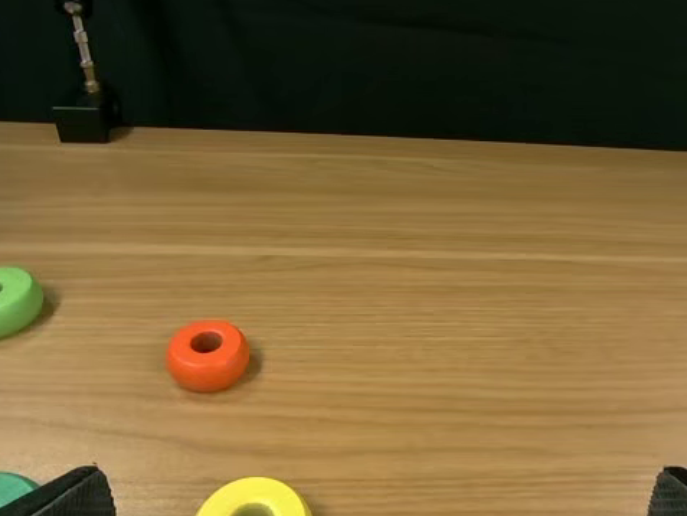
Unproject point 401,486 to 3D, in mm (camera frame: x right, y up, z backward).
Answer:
(27, -106, -252)

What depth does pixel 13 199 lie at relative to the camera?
1.536 ft

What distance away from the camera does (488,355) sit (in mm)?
328

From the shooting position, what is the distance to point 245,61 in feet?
2.293

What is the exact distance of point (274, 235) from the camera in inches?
17.16

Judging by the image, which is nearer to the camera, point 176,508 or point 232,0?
point 176,508

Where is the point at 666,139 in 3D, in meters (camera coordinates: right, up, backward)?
(0.417, 0.154, -0.704)

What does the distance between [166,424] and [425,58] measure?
0.546 m

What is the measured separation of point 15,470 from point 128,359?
0.259 feet

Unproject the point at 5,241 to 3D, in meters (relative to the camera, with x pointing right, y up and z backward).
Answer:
(-0.243, 0.011, -0.416)

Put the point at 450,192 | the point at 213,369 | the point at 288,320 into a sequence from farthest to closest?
the point at 450,192 > the point at 288,320 > the point at 213,369

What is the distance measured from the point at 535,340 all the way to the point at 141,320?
24.3 centimetres

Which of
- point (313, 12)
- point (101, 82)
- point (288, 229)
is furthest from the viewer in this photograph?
point (313, 12)

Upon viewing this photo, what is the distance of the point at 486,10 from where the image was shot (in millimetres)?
648

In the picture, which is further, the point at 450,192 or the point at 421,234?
the point at 450,192

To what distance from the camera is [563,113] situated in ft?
2.290

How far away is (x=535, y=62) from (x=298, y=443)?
574 millimetres

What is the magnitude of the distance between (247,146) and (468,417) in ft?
1.264

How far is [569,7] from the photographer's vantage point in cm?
63.8

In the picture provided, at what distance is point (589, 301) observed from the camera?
378 millimetres

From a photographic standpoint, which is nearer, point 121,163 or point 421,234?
point 421,234

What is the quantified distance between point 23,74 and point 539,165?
2.037 feet

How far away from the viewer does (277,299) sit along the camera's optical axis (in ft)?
1.208
